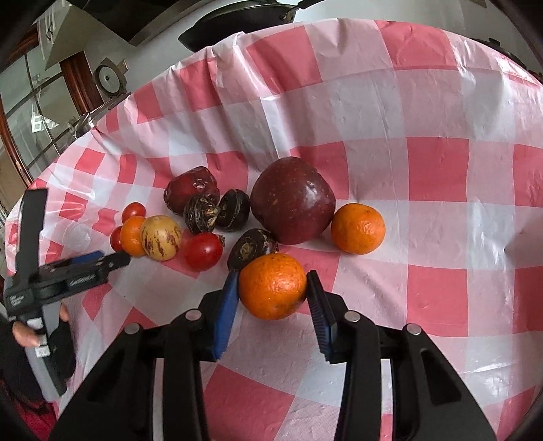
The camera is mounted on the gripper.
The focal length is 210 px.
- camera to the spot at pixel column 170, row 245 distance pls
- around 0.177 meters
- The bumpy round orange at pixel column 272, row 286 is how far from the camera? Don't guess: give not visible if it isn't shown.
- around 0.101 meters
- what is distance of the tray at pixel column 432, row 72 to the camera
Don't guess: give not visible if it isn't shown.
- not visible
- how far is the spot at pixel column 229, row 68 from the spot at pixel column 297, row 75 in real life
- around 0.061 meters
